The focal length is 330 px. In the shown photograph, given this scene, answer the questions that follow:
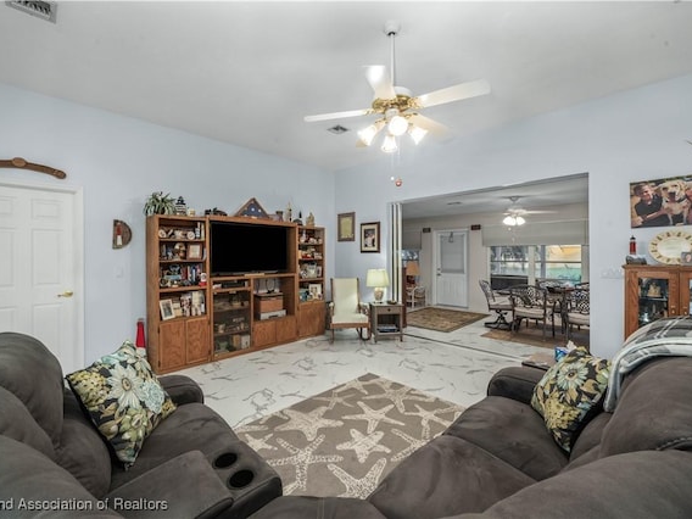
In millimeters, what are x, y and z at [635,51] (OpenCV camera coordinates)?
(2190, -1574, 2538)

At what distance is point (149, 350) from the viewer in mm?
3669

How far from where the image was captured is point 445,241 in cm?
900

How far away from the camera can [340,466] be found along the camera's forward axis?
6.59 ft

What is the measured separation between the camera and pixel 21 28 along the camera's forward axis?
2159 millimetres

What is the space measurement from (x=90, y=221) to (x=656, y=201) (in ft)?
18.2

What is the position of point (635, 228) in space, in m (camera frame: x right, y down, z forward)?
(2.71, -0.29, 3.14)

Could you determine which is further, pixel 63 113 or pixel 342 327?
pixel 342 327

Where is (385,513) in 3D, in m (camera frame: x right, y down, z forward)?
(0.14, 0.88, 1.13)

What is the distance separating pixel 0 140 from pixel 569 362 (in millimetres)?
4731

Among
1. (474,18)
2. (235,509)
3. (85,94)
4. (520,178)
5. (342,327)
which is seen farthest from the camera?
(342,327)

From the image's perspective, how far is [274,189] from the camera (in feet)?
16.6

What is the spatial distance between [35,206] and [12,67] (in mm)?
1208

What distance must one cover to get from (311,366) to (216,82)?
3.10m

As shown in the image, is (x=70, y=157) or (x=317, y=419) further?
(x=70, y=157)

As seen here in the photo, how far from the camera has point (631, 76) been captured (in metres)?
2.90

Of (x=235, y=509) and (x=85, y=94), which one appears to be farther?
(x=85, y=94)

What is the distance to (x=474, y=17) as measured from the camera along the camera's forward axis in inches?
83.4

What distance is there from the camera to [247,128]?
395cm

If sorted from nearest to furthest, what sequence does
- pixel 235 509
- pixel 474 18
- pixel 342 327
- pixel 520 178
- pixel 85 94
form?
pixel 235 509
pixel 474 18
pixel 85 94
pixel 520 178
pixel 342 327

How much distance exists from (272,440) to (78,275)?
2.73 m

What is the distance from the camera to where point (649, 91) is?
306 cm

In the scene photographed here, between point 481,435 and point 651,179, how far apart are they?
3.06 metres
